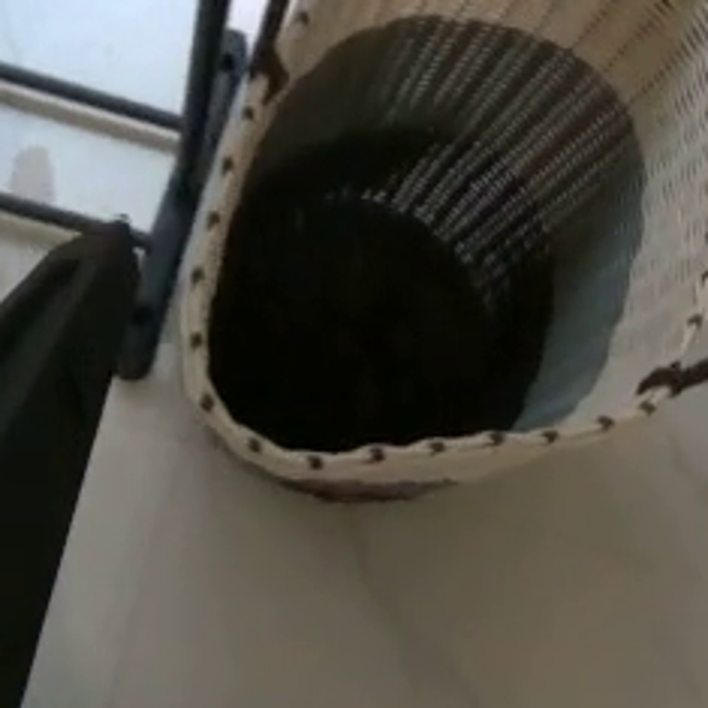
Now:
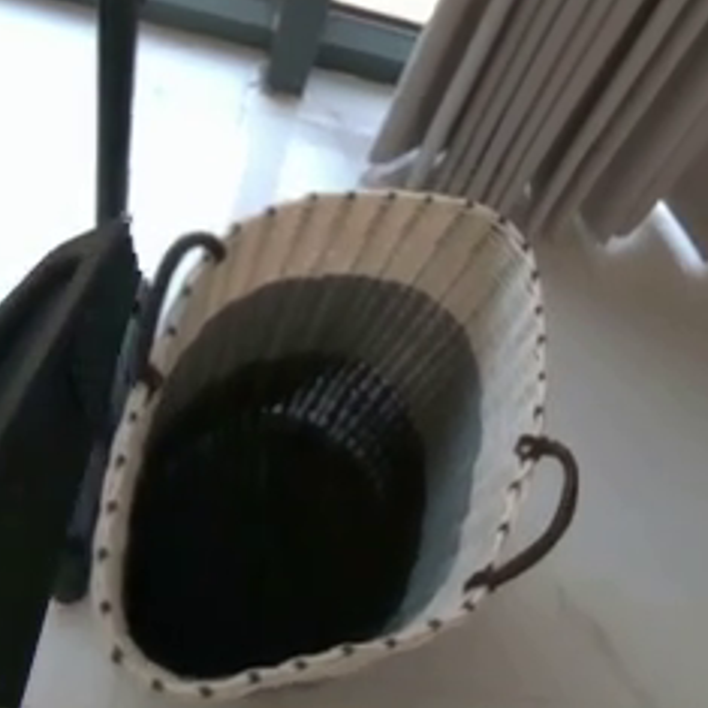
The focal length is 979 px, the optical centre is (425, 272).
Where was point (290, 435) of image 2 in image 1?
[392, 227]
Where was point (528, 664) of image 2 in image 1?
[640, 514]
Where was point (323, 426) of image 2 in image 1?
[429, 224]
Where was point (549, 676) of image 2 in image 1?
[663, 530]
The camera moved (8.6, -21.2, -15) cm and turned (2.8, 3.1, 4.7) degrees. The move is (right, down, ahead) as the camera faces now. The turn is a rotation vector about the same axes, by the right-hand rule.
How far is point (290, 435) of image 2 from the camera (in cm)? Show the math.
Same point in image 1: (392, 227)
Lens distortion: small
Without the rotation = (392, 227) rotated by (-2.8, -3.1, -4.7) degrees = (337, 280)
Disparity in y = 280 − 435 = -155 px
Pixels from centre = 280 − 272 = 8 px
Depth = (focal length × move down − pixels from centre × move ahead) ÷ disparity = (979 × (-21.2) − 8 × (-15)) ÷ (-155) = (-20754.8 − (-120)) ÷ (-155) = -20634.8 ÷ (-155) = 133.1 cm
